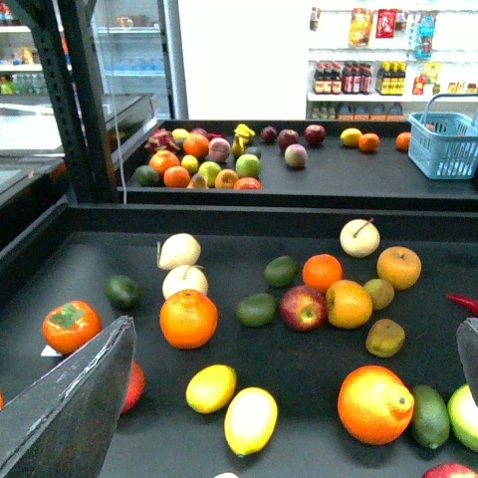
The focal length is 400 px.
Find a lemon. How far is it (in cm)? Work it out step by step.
Pixel: (252, 421)
Endpoints: (224, 422), (276, 422)
Size in the image = 276 - 224 = 52 px
True size ≈ 6.9 cm
Depth = focal length · true size / size in the image = 400 · 6.9 / 52 = 53.1 cm
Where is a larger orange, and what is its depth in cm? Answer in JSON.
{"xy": [375, 403], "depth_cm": 50.2}
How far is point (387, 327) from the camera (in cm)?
66.9
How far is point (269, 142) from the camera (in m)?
1.731
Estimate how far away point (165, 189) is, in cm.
114.4
